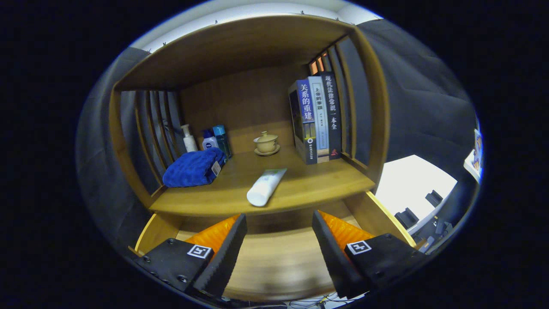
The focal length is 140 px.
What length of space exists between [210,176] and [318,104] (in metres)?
0.392

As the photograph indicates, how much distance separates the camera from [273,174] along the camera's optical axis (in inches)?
13.83

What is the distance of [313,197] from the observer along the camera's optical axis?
0.876 feet

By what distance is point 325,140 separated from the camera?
391 millimetres

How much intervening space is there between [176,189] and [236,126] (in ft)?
1.247

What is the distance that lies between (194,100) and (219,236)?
653 millimetres

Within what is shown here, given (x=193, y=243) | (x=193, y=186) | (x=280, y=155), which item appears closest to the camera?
(x=193, y=243)

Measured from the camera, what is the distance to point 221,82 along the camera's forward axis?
1.587 feet

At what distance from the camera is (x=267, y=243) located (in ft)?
0.934

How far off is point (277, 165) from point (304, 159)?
0.087 metres

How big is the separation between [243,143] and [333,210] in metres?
0.468

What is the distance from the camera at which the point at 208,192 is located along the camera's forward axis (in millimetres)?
329

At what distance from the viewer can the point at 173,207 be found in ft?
0.877

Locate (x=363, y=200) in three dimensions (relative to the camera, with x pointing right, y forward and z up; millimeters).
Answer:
(198, 277, -109)

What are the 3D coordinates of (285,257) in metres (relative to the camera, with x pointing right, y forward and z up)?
(0.015, 0.242, -0.248)

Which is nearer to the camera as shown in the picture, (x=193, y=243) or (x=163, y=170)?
(x=193, y=243)

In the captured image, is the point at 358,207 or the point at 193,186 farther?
the point at 193,186

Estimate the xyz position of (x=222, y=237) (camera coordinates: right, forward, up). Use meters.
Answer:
(-0.046, 0.091, -0.071)

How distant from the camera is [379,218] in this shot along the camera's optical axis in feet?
0.670

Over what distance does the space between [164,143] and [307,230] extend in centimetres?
59.1

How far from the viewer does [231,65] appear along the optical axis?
375mm

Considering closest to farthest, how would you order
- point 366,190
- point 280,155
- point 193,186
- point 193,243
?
point 193,243 → point 366,190 → point 193,186 → point 280,155

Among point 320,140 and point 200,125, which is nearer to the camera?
point 320,140
